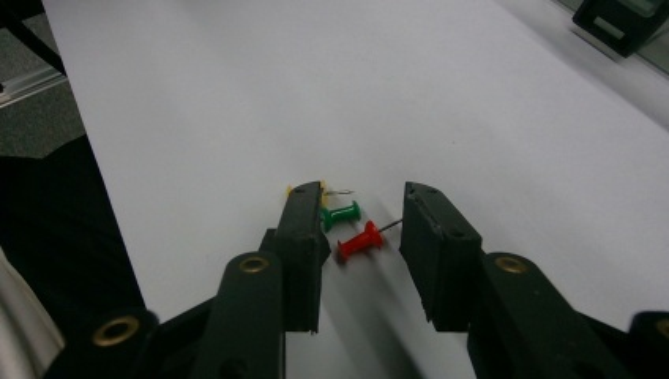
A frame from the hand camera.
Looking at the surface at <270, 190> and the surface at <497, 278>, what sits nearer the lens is the surface at <497, 278>.
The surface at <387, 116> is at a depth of 135 mm.
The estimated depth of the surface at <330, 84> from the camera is 144 mm.
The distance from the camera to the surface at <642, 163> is 119 mm.
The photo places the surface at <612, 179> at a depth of 117 mm.
